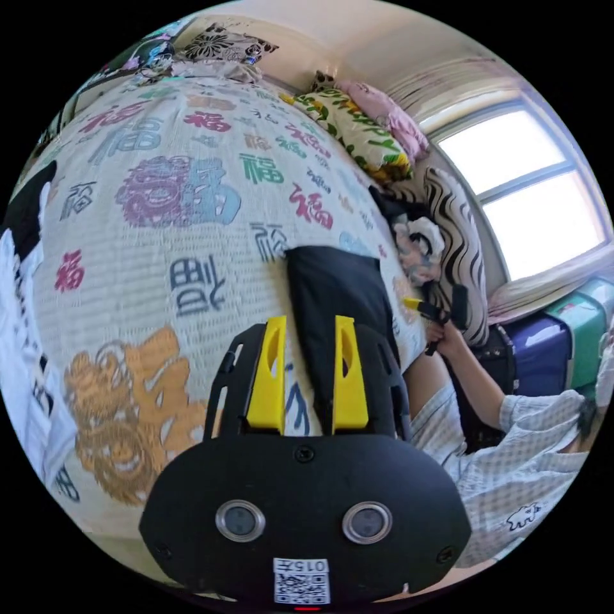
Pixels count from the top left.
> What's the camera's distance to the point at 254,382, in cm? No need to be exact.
7
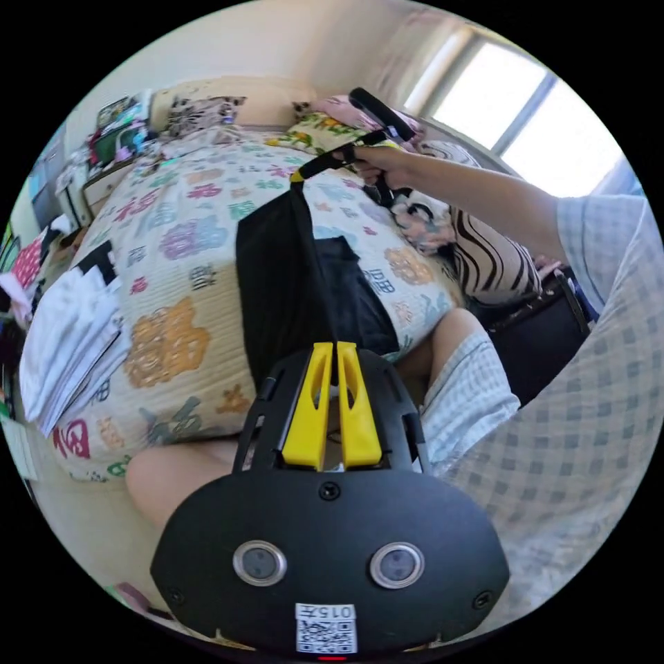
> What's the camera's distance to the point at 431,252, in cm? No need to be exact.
60
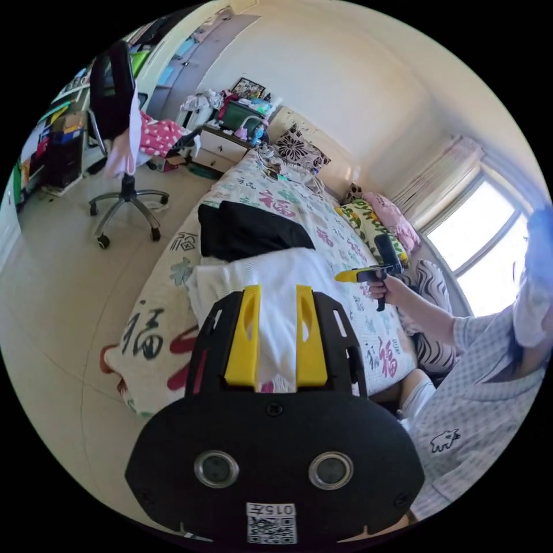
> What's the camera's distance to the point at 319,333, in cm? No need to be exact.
8
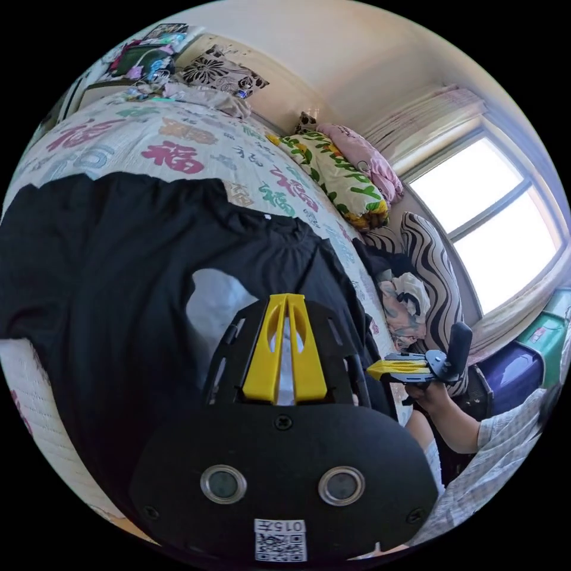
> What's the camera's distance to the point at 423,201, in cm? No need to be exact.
90
